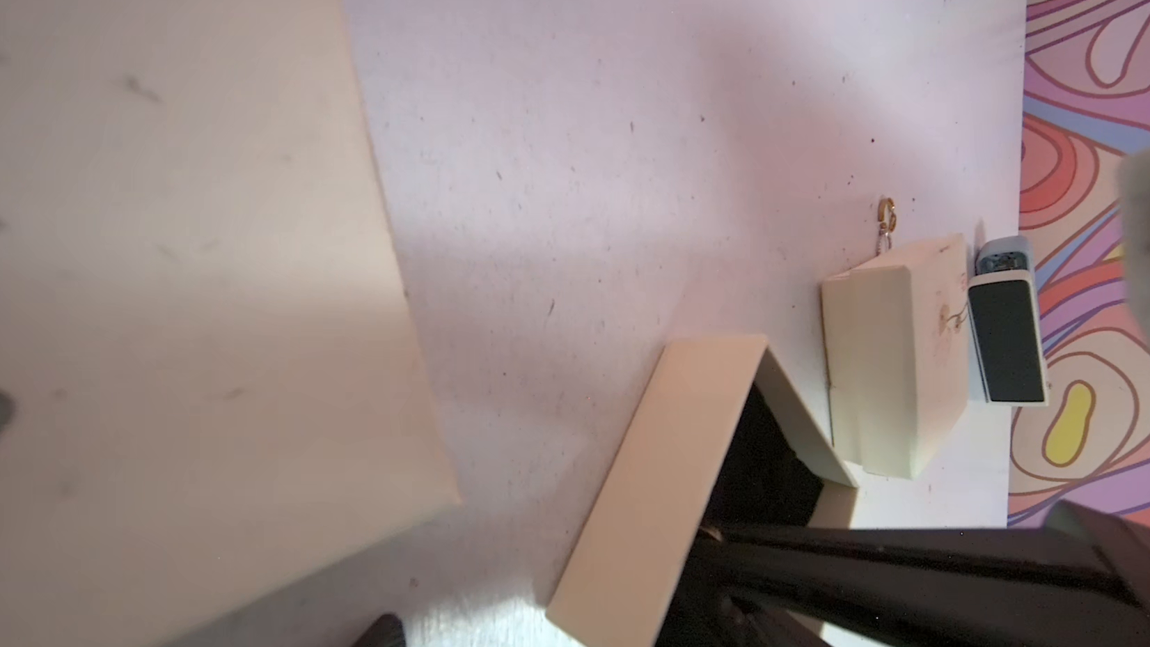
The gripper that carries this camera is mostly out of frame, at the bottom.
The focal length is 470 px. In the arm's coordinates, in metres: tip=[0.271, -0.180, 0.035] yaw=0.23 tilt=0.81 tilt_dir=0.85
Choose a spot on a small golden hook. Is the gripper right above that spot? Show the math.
Small golden hook: at (888, 214)
Going straight down, the gripper lands at: (504, 599)
Error right in the image ≈ 0.251 m
Error up in the image ≈ 0.131 m
Image right, in the arm's axes = (cos(yaw), sin(yaw)) = (cos(0.23), sin(0.23)) = (0.974, 0.228)
Image up, in the arm's axes = (-sin(yaw), cos(yaw)) = (-0.228, 0.974)
Move = error right × image right + error up × image up = 0.251 × (0.974, 0.228) + 0.131 × (-0.228, 0.974) = (0.215, 0.185) m
New position = tip + move = (0.271, -0.180) + (0.215, 0.185) = (0.486, 0.005) m
Length of the move = √(0.215² + 0.185²) = 0.284 m
Lined up (within 0.02 m)? 0.284 ≥ 0.02, so no
